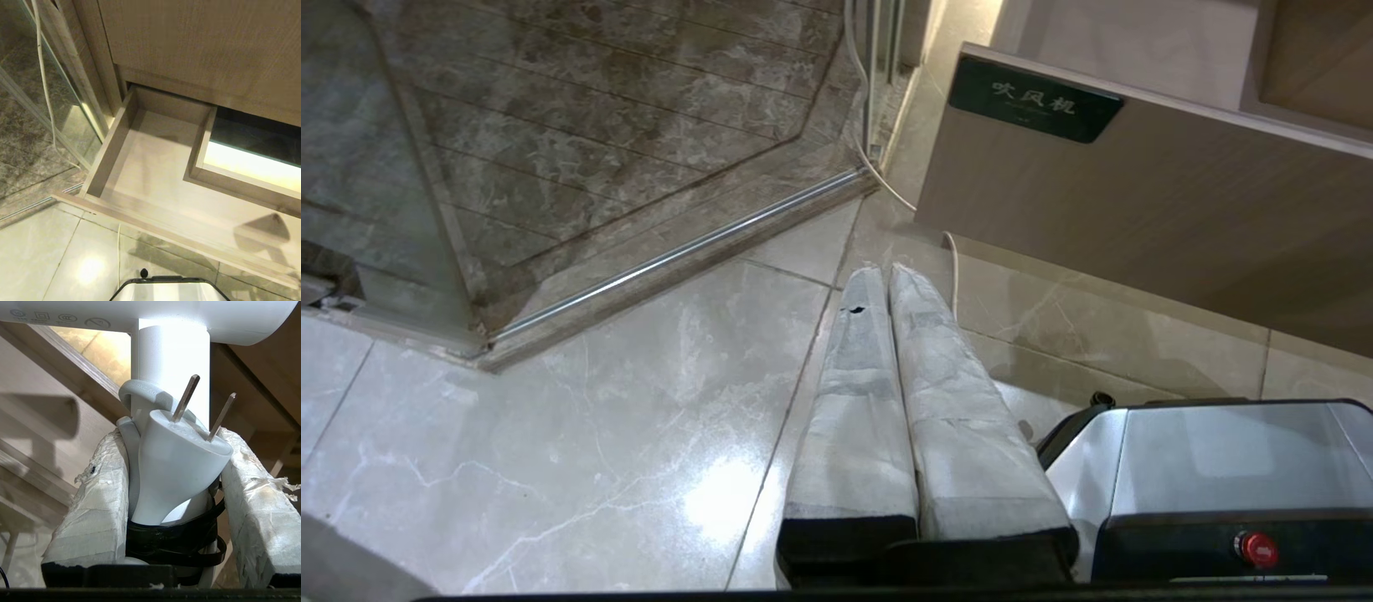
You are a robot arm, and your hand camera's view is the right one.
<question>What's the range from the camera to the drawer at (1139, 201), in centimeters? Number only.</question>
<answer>38.0</answer>
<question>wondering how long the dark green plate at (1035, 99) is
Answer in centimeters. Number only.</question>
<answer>9.4</answer>
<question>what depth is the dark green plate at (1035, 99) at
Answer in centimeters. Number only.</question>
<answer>31.7</answer>
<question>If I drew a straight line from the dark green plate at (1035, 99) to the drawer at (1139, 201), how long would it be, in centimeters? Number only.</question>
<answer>12.4</answer>
